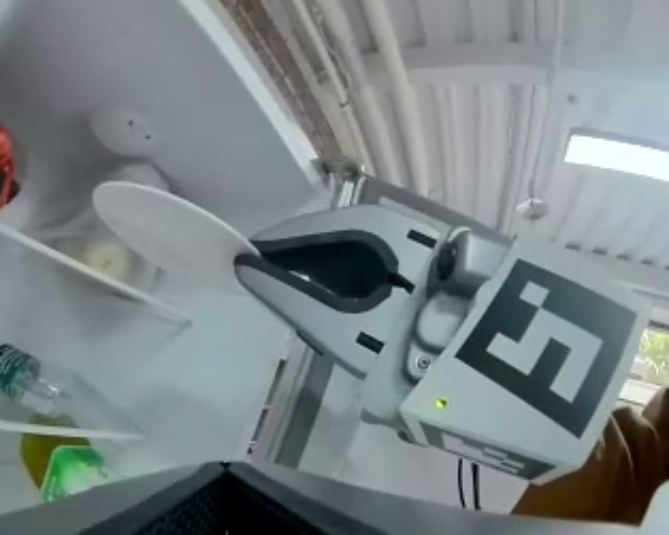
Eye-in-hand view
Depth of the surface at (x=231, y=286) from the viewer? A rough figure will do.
21 centimetres.
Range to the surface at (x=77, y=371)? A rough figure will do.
Somewhere near 47 centimetres.
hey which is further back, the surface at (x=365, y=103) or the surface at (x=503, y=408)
It would be the surface at (x=365, y=103).
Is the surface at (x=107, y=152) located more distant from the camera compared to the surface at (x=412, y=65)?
no
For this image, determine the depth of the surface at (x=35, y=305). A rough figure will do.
It's about 41 centimetres away.
